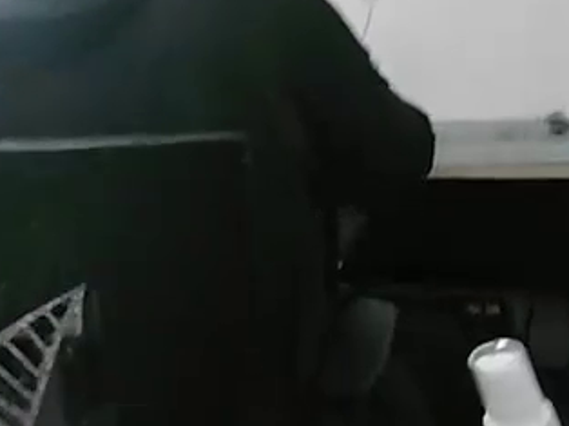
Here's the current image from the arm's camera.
I want to know how far point (182, 182) is from point (28, 263). I need it in millimetres. No need to be exact. Answer in a sentence.
Answer: That's roughly 175 mm.
What's the spatial distance between point (122, 274) and point (439, 19), in millimetres? No need to be exact. Tell me briefly.
Answer: Looks like 1331 mm.
what depth is point (240, 31) at
I need it in millimetres. No need to be exact. Tell me briefly.
Answer: 737 mm or so.
More than 2000 mm between the camera and point (348, 98)? Answer yes or no.
Answer: no
